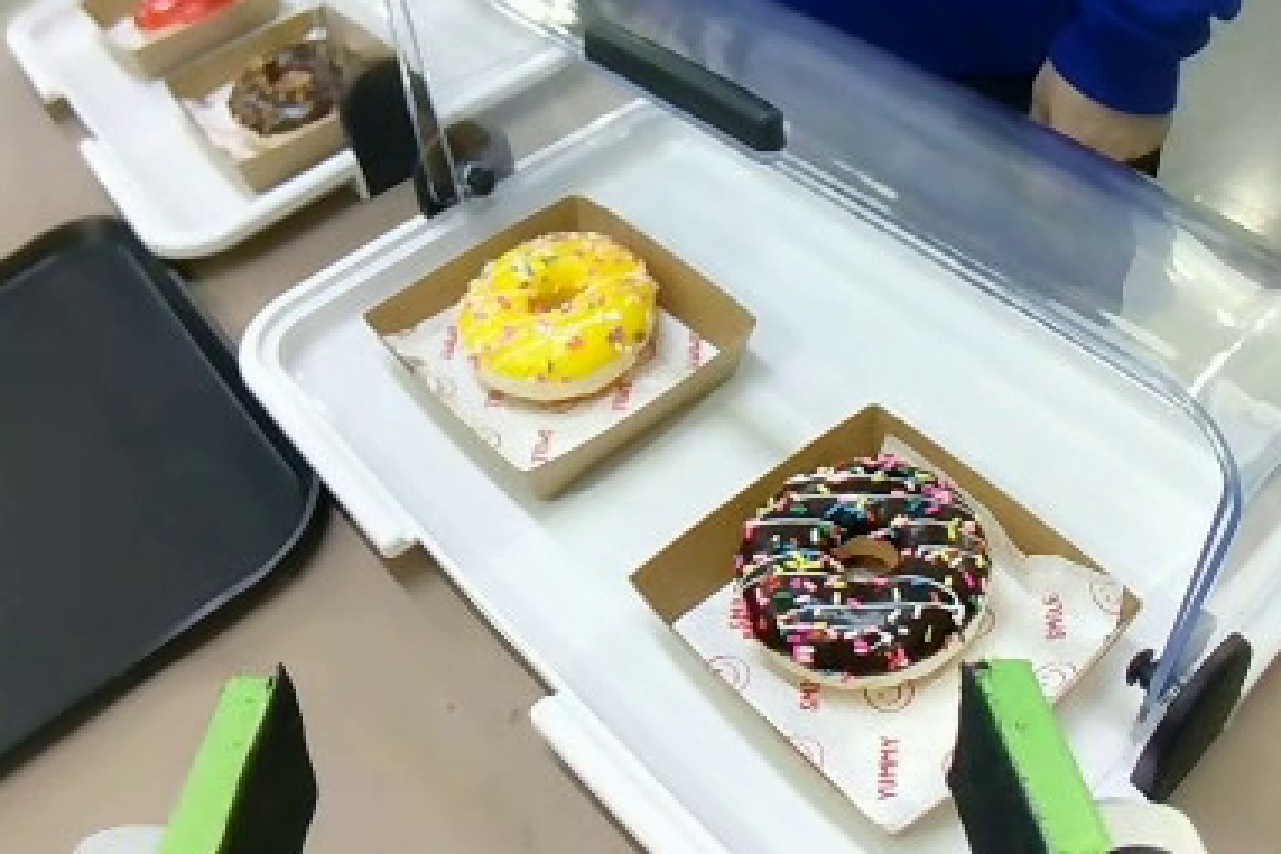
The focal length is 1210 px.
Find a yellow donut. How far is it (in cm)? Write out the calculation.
Position in the image: (559, 311)
Endpoints: (475, 359), (646, 273)
Span in pixels = sqrt((646 - 475)**2 + (359 - 273)**2) = 191 px
Physical span ~ 8.8 cm
Depth = focal length * physical span / span in pixels = 1210 * 8.8 / 191 = 55.7 cm
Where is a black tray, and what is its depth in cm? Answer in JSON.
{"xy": [45, 485], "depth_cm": 54.8}
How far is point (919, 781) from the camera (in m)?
0.40
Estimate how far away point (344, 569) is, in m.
0.50
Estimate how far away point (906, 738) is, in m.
0.41
